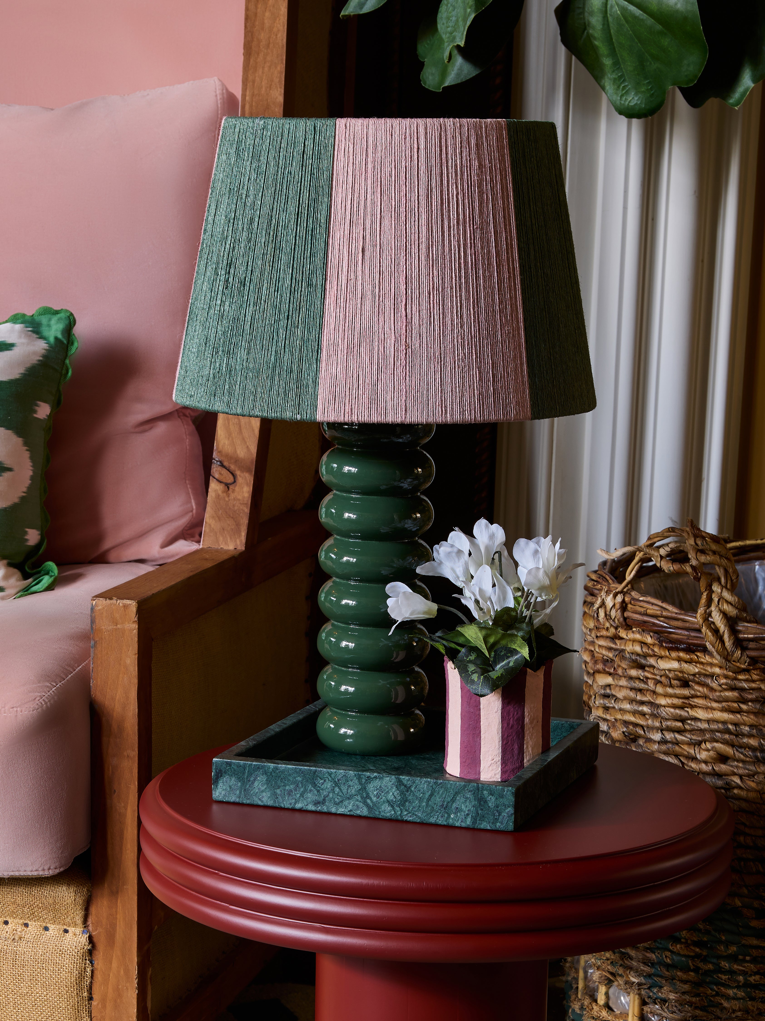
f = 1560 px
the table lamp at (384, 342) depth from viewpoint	1.179 m
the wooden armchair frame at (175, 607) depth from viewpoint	1.537 m
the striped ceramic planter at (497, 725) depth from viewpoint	1.264 m
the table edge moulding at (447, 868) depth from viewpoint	1.157 m
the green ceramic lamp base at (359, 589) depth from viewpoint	1.349 m
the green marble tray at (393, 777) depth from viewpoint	1.248 m
